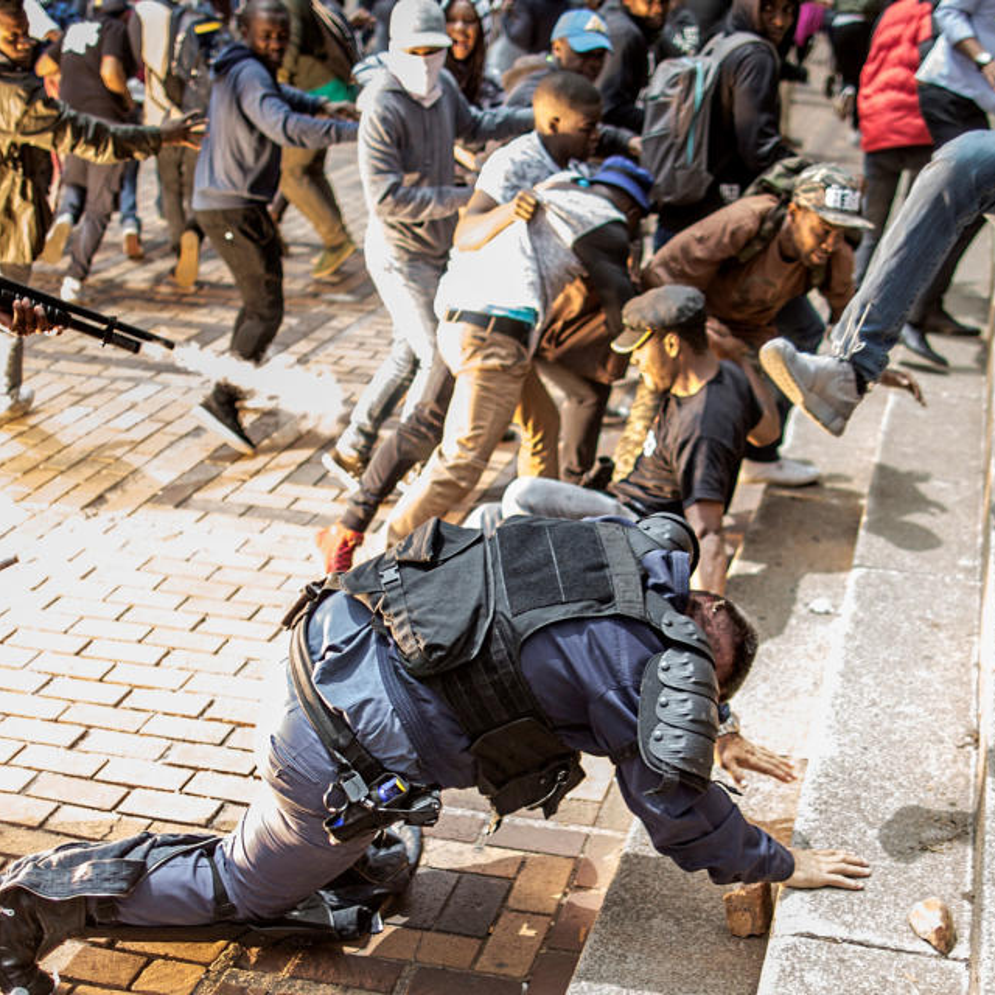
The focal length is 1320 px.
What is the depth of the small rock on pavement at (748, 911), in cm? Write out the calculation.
Edges: (748, 884), (748, 938)
Physical size: about 13.7 cm
Size in the image = 938 - 884 = 54 px
Depth = focal length * physical size / size in the image = 1320 * 13.7 / 54 = 334.9 cm
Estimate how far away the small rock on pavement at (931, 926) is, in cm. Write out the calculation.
Edges: (908, 911), (954, 946)
Physical size: about 13.7 cm
Size in the image = sqrt((954 - 908)^2 + (946 - 911)^2) = 58 px
Depth = focal length * physical size / size in the image = 1320 * 13.7 / 58 = 311.8 cm
